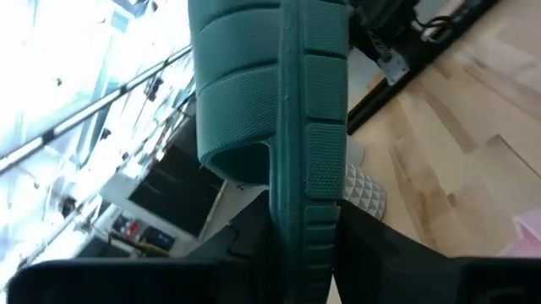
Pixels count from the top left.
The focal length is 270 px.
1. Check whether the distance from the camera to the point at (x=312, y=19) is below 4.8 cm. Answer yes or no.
no
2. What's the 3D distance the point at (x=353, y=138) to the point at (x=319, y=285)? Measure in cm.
60.5 cm
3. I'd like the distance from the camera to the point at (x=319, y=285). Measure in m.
0.086 m
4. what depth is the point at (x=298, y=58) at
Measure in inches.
3.2 in
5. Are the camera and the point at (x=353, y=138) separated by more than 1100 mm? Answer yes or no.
no
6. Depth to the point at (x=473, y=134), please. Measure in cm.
36.7 cm
